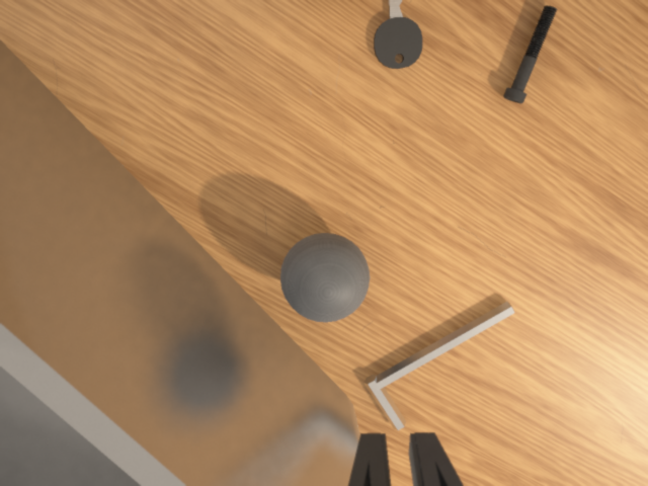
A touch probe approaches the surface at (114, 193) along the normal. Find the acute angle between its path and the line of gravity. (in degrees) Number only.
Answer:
90
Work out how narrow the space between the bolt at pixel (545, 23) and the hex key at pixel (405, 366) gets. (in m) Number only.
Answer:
0.095
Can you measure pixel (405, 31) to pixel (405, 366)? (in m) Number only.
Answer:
0.157
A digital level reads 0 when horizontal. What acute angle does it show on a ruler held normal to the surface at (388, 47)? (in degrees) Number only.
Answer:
90
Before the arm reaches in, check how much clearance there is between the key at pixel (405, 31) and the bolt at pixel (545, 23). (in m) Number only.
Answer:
0.042
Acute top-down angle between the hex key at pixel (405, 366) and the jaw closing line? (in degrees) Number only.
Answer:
30
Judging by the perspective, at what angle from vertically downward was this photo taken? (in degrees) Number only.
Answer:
16
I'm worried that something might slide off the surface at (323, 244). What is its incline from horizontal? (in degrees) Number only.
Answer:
65
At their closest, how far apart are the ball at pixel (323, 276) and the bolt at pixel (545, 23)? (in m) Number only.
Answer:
0.093
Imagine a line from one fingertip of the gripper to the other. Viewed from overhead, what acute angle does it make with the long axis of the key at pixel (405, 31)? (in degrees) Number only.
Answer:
78
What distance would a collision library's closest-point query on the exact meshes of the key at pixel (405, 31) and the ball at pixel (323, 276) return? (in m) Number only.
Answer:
0.076
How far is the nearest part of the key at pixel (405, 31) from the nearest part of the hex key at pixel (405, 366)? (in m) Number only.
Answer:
0.123
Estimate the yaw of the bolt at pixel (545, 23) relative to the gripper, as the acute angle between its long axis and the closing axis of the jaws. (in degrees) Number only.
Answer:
70
